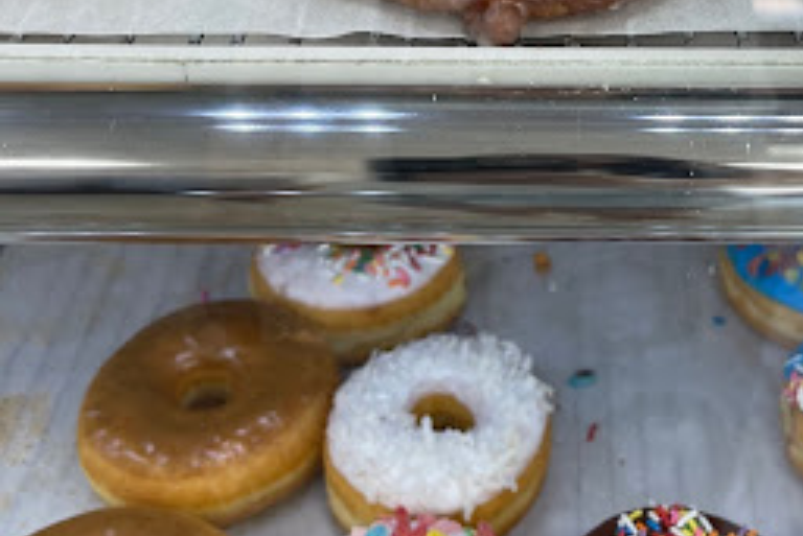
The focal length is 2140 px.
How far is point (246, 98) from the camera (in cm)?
52.2
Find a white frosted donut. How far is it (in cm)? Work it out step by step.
Location: (440, 434)
Opposite edges: (327, 456), (553, 405)
Size in pixels = √((553 - 327)² + (456 - 405)²) = 232 px
Real size ≈ 7.7 cm
Depth = focal length × real size / size in pixels = 2140 × 7.7 / 232 = 71.0 cm
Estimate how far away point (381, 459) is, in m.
0.704
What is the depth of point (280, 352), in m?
0.757
